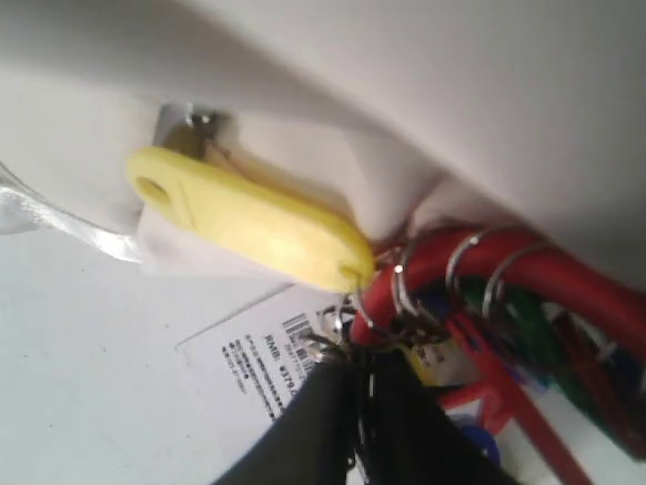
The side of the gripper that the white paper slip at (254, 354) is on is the left.
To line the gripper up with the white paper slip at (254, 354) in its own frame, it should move 3.2 centimetres to the left and 2.1 centimetres down.
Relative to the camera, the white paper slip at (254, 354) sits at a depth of 17.0 centimetres.
